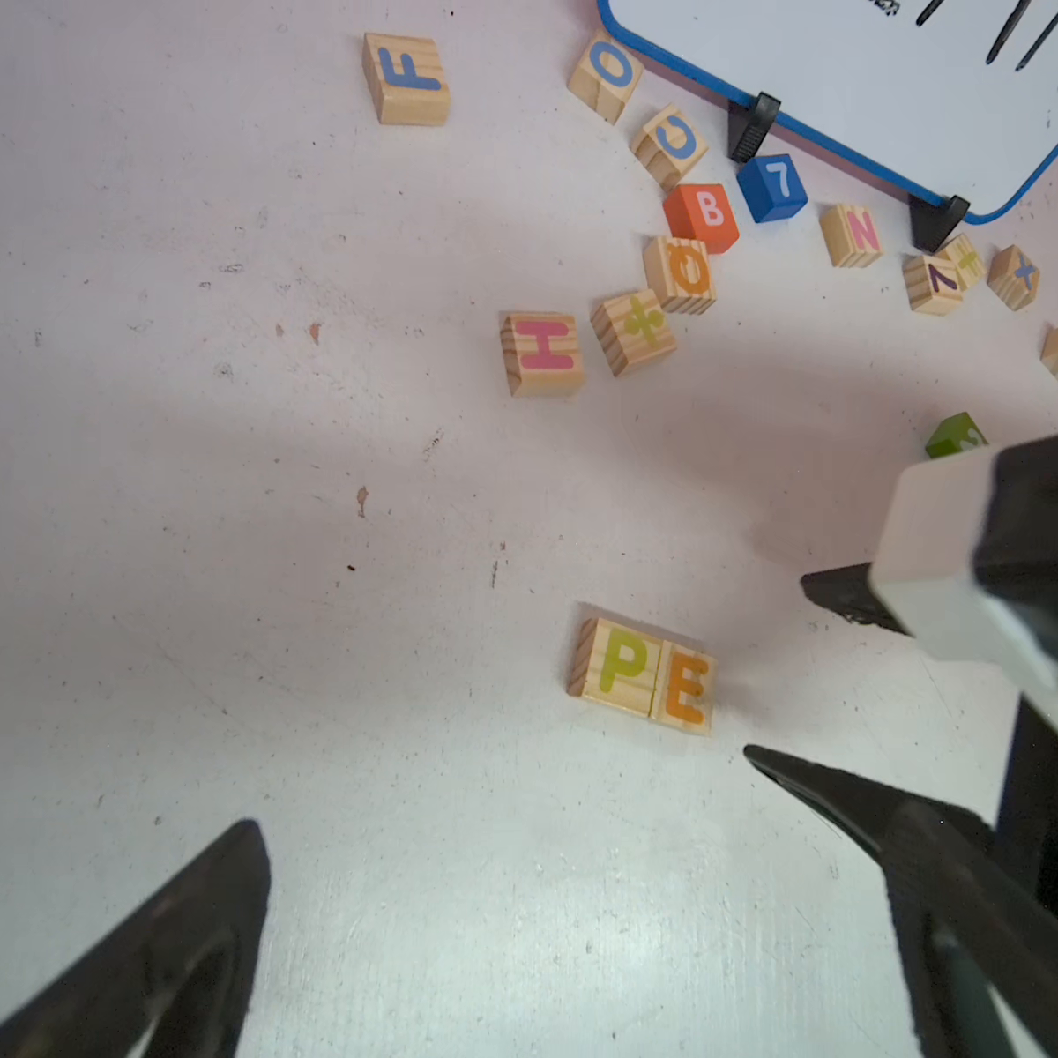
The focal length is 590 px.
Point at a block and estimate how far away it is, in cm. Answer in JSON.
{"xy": [400, 60], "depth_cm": 24.7}
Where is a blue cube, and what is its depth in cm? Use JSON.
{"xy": [771, 185], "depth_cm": 32.2}
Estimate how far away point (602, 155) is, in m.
0.299
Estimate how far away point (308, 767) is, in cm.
19.4
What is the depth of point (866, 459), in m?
0.327
